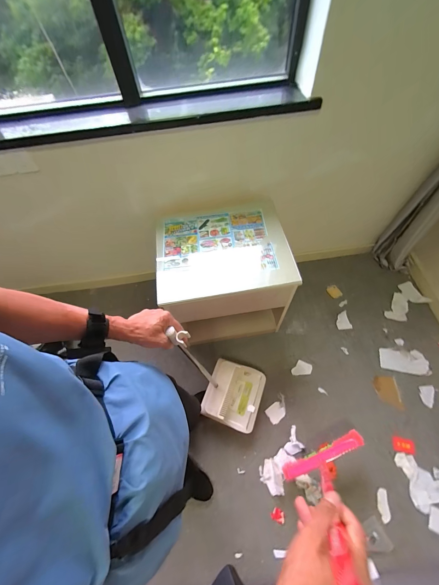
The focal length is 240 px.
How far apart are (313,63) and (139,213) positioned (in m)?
0.849

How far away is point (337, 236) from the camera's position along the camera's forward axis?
1371 mm

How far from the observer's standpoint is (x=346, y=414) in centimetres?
114.2

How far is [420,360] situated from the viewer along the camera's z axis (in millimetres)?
1201

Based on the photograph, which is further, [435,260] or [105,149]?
[435,260]

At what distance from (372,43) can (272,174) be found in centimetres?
45.2

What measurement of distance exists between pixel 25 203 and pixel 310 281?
4.908 ft

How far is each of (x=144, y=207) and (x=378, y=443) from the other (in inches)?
59.06

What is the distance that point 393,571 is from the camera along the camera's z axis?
2.870 feet

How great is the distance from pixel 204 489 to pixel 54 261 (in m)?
1.311

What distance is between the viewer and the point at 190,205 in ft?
3.689

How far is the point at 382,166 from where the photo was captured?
1.039 meters

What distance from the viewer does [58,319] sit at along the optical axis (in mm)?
390

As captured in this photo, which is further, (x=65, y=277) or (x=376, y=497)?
(x=65, y=277)

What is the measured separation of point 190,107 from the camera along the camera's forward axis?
88.8 centimetres

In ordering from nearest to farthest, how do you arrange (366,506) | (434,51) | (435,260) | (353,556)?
1. (353,556)
2. (434,51)
3. (366,506)
4. (435,260)

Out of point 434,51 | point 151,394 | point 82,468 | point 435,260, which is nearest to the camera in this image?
point 82,468

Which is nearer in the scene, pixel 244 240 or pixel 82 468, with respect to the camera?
pixel 82 468

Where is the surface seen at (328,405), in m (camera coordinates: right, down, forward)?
(0.526, 0.543, 1.162)

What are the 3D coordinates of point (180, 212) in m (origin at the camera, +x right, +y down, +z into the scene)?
(-0.184, -0.382, 1.148)

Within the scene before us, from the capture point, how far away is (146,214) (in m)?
1.148

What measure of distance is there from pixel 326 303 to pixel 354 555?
128.5 cm

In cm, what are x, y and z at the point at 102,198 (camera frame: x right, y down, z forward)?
(-50.1, -40.3, 103.4)
